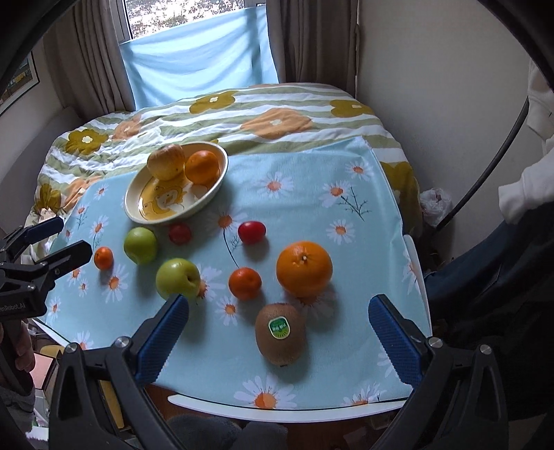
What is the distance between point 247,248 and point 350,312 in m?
0.151

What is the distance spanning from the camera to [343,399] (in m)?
0.164

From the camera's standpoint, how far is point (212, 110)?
2.926ft

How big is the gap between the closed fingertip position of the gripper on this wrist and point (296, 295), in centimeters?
9.7

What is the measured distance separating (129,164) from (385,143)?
1.050 meters

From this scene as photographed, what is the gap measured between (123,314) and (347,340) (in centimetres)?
29.4

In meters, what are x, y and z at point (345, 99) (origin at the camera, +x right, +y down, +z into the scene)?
(0.358, -0.725, 0.912)

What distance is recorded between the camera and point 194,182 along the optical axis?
321 mm

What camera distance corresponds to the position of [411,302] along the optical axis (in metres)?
0.192

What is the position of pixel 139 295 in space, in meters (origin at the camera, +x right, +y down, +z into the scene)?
(-0.192, 0.082, 0.242)

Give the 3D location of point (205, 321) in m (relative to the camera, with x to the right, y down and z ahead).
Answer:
(-0.085, 0.099, 0.225)

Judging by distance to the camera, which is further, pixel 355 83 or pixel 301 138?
pixel 355 83

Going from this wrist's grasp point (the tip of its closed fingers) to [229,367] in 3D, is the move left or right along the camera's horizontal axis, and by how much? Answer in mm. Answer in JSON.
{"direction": "left", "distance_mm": 53}

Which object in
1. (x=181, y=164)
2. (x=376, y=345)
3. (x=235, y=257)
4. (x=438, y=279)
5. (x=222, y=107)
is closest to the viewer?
(x=376, y=345)

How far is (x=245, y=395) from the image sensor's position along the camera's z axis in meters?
0.174

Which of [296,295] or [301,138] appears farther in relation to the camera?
[301,138]

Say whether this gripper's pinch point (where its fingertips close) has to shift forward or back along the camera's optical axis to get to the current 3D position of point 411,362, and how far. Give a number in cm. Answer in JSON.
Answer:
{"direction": "back", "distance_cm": 7.0}

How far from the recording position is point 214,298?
240mm

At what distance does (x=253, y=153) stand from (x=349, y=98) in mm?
715

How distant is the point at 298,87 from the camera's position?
3.255 ft

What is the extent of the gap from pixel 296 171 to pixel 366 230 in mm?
154

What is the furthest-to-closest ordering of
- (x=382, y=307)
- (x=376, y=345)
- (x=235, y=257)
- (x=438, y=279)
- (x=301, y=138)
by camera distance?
(x=301, y=138), (x=438, y=279), (x=235, y=257), (x=376, y=345), (x=382, y=307)

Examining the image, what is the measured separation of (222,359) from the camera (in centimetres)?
19.9

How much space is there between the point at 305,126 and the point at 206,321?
0.763 meters

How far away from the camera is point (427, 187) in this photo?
0.718 m

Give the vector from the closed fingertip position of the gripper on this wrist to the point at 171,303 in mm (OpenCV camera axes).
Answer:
(-55, -2, -35)

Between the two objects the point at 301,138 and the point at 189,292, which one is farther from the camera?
the point at 301,138
